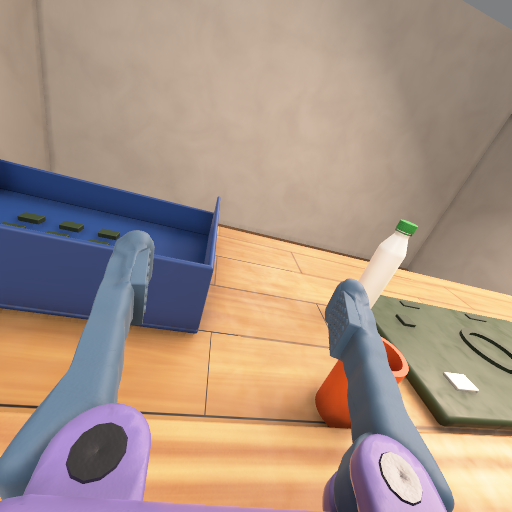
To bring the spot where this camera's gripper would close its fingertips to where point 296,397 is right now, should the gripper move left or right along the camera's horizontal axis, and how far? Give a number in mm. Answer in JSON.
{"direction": "right", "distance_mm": 57}

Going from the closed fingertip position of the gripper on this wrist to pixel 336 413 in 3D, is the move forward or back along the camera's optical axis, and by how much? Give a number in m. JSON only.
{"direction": "forward", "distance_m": 0.143}

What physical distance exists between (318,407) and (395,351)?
118 millimetres

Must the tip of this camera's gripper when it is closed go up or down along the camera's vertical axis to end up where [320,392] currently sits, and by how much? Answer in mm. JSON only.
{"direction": "down", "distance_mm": 163}

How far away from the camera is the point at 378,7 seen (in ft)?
6.586

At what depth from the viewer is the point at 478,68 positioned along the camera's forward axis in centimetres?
229.7

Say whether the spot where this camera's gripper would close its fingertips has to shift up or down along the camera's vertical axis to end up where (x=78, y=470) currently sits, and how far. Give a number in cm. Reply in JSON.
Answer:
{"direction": "down", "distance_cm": 2.5}

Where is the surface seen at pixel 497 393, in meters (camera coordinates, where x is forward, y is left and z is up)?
(0.399, -0.404, -0.230)

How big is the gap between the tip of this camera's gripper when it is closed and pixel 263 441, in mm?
195

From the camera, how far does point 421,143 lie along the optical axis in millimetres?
2581

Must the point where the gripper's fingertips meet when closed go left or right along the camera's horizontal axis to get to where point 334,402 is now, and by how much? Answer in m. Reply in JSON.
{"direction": "right", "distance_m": 0.097}

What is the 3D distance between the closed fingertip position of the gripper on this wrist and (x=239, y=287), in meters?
0.354

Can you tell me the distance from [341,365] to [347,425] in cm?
7.0

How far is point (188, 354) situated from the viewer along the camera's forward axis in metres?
0.317

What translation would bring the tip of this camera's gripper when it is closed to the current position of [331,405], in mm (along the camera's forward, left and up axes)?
(147, -94, -165)

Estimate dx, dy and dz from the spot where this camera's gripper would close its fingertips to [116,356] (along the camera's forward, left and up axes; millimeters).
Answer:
(-70, 33, -16)

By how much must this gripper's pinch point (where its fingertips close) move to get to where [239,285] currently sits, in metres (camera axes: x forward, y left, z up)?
(0.355, 0.029, -0.049)

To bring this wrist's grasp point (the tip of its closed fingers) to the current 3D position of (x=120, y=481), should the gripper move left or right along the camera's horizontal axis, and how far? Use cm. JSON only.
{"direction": "left", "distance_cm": 1.9}

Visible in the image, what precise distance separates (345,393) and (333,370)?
0.029 m

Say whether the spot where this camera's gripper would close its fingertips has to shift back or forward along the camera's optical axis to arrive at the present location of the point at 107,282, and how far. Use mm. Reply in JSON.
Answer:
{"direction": "back", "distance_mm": 47}
